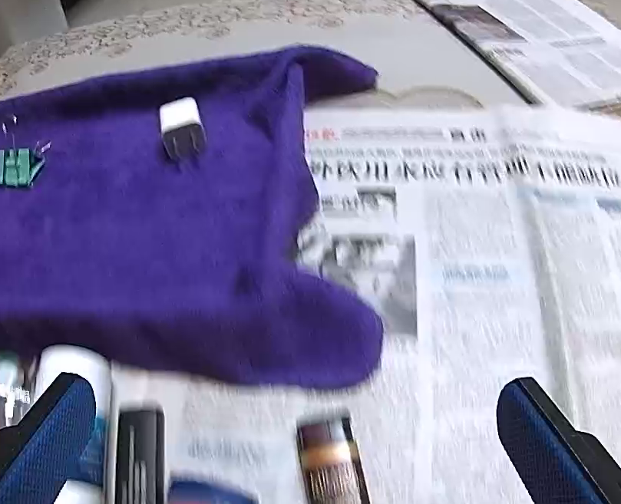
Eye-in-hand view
Estimate the real-world distance between pixel x=127, y=134 and pixel x=236, y=324. Use m. Tell me briefly.
The distance separating pixel x=127, y=134 and pixel x=236, y=324 is roughly 0.212 m.
Along the viewing direction, how far away is pixel x=364, y=446? Use m. Tell me briefly.
The z-distance from the camera to pixel x=364, y=446 is 0.185 m.
In this picture, how far from the camera is pixel x=236, y=324? Use m. Tell me briefly.
The z-distance from the camera to pixel x=236, y=324 is 0.189 m.
What's the length of the vector from pixel x=510, y=485 to pixel x=204, y=398? Use m. Tell me briefly.
distance from pixel x=510, y=485 to pixel x=204, y=398 is roughly 0.139 m
